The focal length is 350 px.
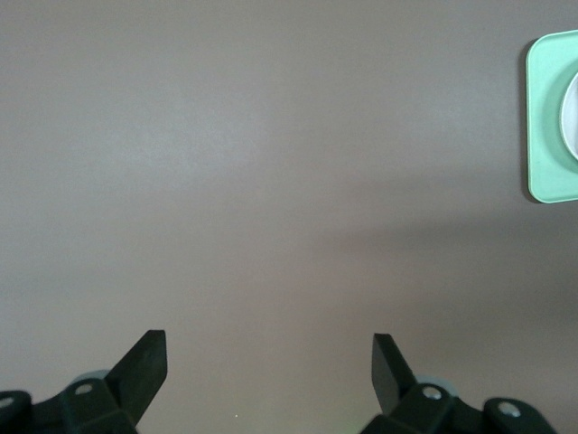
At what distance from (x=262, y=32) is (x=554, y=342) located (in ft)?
2.405

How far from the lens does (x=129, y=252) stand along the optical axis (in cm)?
60.2

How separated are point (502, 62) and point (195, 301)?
0.643 meters

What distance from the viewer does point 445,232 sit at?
1.949 ft

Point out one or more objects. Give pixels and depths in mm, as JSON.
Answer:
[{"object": "tray", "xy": [546, 118], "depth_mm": 561}]

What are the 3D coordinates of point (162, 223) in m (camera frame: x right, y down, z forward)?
(-0.221, 0.005, 0.594)

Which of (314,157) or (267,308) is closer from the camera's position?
(314,157)

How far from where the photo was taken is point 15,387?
64.3cm

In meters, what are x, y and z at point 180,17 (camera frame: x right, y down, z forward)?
(-0.174, -0.316, 0.540)

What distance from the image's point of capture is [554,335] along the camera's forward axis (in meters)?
0.622

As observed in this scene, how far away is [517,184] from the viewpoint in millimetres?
581

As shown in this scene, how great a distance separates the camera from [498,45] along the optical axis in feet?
1.797

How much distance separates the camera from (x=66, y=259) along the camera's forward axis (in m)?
0.604

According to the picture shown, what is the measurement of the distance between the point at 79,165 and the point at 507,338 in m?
0.802

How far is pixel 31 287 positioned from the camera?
0.613 meters

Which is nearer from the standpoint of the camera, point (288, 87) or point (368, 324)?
point (288, 87)

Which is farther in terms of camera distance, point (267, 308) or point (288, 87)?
point (267, 308)

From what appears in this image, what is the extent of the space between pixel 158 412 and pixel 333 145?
1.913ft
